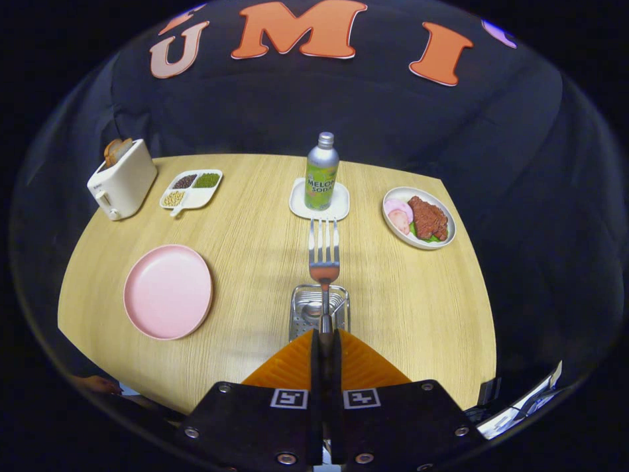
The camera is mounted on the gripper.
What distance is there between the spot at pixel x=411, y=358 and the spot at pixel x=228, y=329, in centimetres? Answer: About 31.6 cm apart.
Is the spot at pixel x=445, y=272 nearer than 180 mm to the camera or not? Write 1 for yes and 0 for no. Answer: 0
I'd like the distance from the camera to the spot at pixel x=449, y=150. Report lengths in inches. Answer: Approximately 23.4 in.
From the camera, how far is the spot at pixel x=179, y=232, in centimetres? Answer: Roughly 42.9 cm.
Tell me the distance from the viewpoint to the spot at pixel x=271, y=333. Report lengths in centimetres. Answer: Approximately 31.5 cm.
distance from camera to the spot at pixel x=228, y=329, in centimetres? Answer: Its depth is about 31.2 cm.
